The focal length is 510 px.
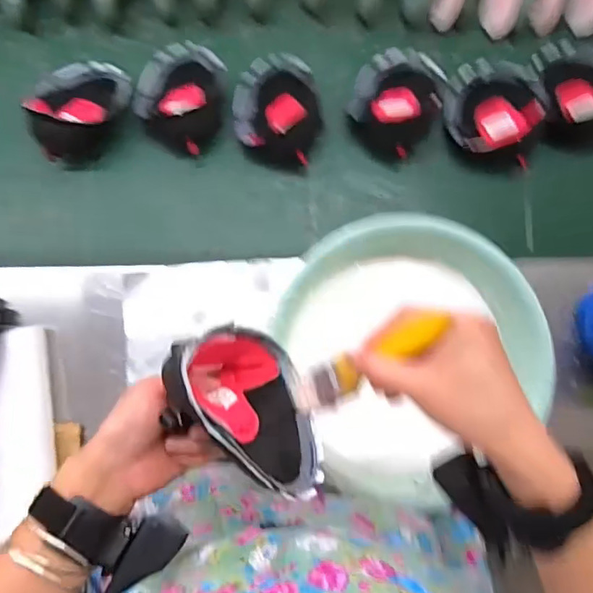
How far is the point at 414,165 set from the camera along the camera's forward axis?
2.284ft

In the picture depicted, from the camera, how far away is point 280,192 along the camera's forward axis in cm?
71.6

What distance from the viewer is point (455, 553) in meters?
0.51

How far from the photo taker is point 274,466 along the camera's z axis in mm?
372

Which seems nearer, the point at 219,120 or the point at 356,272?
the point at 356,272

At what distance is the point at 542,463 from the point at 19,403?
557 mm

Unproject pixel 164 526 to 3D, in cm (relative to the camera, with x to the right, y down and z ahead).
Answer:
(-9.6, 16.6, 37.2)

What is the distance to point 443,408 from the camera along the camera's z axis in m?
0.32

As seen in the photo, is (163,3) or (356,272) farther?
(163,3)

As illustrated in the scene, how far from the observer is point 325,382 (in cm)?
39.9

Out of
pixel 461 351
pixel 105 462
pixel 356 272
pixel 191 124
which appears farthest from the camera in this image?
pixel 191 124

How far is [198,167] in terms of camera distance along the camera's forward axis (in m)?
0.73

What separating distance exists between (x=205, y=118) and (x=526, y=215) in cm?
46.2

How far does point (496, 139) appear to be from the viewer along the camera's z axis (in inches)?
26.77

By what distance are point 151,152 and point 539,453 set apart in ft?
2.00

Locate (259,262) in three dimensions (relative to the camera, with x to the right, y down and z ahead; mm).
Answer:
(-48, -44, 663)

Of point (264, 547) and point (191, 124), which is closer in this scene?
point (264, 547)

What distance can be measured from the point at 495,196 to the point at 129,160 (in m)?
0.51

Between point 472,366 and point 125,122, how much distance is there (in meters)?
0.57

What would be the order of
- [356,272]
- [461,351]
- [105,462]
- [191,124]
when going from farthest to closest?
[191,124] → [356,272] → [105,462] → [461,351]

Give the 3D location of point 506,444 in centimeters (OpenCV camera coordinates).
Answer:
(12.6, 8.9, 30.8)

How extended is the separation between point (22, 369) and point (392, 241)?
461 millimetres

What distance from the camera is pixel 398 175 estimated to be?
27.51 inches
